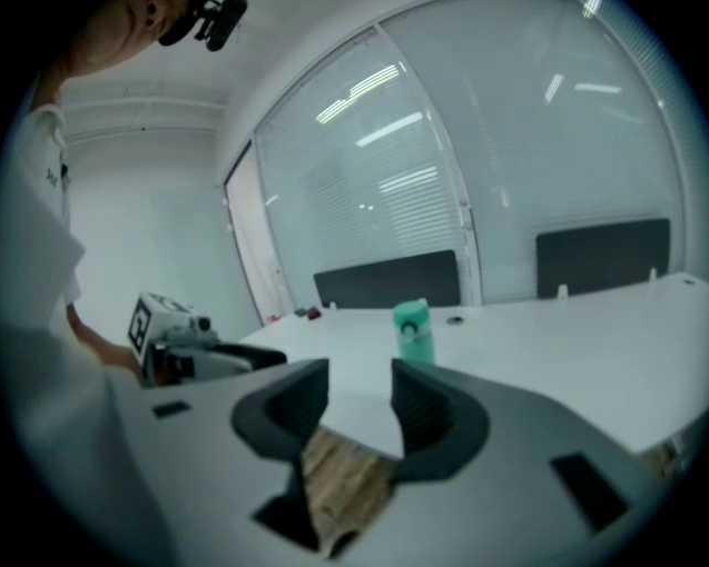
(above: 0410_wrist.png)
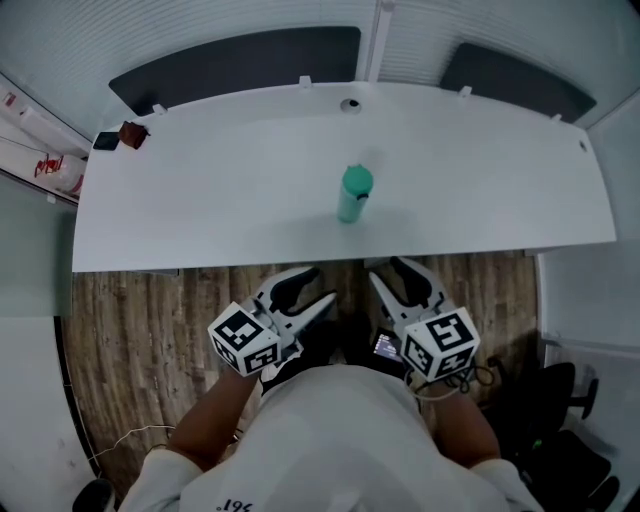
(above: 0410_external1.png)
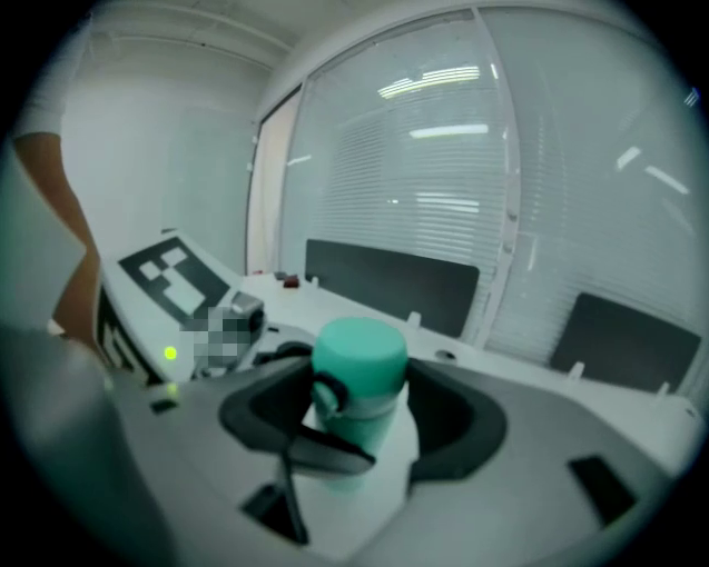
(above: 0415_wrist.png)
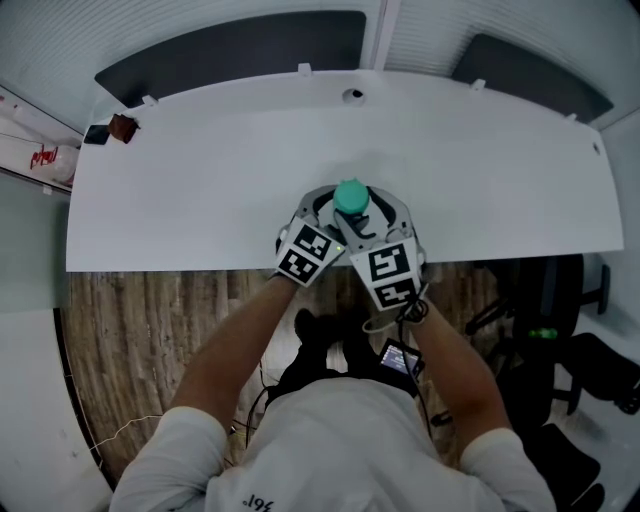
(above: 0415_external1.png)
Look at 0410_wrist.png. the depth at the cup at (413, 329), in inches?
8.8 inches.
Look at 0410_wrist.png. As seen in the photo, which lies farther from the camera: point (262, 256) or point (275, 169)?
Point (262, 256).
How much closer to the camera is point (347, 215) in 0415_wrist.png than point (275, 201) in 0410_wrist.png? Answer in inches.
15.5 inches.
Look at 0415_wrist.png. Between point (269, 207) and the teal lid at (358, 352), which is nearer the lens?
The teal lid at (358, 352).
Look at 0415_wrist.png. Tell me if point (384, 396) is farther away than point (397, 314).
No.
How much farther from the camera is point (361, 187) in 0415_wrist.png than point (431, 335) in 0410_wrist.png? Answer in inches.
16.5 inches.
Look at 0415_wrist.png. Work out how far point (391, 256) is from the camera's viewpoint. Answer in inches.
22.6 inches.
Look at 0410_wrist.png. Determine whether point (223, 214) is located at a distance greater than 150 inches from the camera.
No.
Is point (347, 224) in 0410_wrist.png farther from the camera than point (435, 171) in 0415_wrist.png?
Yes.
